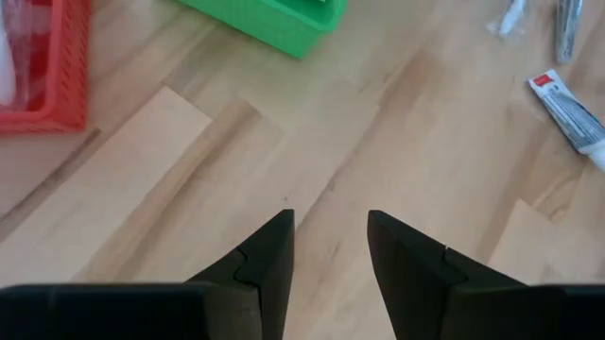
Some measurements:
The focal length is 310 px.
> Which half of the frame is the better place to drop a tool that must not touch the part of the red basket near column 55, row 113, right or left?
right
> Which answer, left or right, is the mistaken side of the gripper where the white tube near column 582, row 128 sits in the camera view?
left
